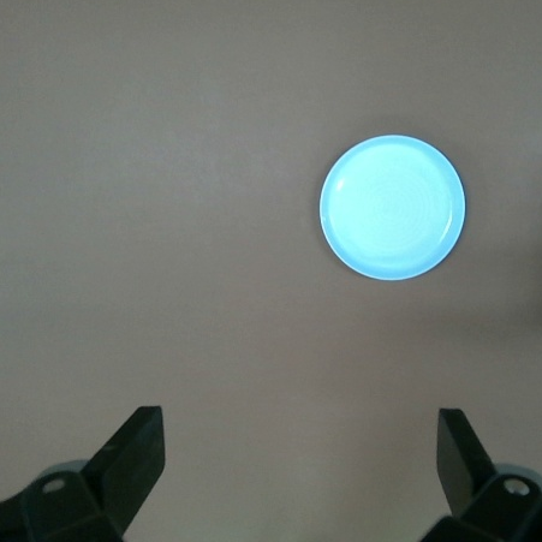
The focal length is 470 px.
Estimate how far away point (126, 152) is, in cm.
63.6
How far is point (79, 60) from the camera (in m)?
0.625
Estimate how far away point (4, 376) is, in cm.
69.3
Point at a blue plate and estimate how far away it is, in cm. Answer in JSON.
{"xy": [393, 192], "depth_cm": 60.9}
